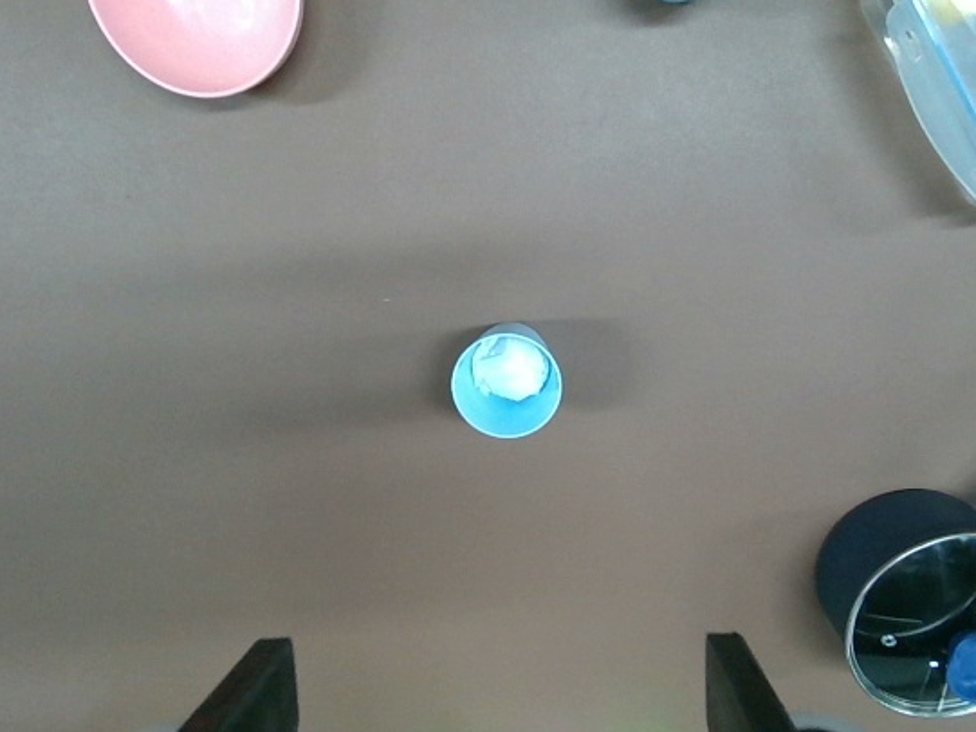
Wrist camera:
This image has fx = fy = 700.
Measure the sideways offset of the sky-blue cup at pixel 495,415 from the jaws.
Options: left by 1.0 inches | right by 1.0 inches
left by 1.0 inches

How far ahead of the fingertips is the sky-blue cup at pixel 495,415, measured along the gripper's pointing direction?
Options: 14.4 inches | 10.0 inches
14.4 inches

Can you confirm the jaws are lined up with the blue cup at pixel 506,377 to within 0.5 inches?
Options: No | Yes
No

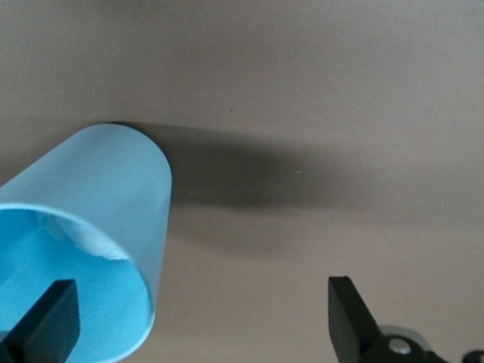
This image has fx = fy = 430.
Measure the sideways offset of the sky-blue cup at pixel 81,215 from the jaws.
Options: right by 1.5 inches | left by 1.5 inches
left by 1.5 inches

